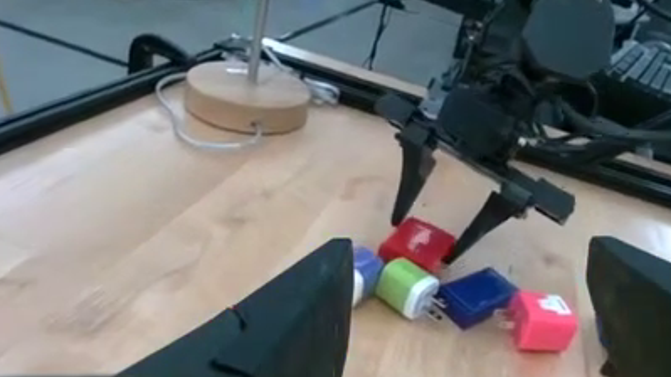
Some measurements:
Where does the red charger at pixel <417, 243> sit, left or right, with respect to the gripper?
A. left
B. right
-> A
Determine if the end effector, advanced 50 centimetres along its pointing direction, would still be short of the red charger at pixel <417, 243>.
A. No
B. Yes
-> A
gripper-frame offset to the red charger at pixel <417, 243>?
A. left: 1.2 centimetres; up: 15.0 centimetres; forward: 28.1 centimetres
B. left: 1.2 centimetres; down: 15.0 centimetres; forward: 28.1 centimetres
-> B
